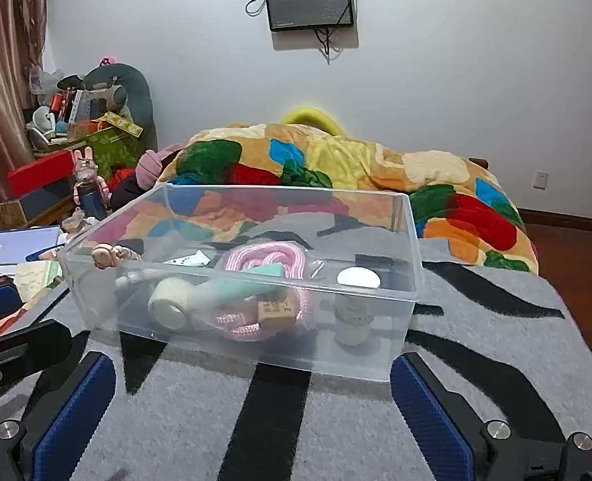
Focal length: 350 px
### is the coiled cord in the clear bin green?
No, it's pink.

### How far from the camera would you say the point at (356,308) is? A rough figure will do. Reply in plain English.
Close to 18 cm.

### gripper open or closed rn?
Open, jaws wide apart.

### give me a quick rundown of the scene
A clear plastic bin with a coiled pink cord, a white-capped bottle and a few other small items sits on a grey and black striped surface. Behind it is a bunched-up multicoloured blanket, with a cluttered pile of stuff off to the left. A dark screen or box is mounted on the pale wall at the back.

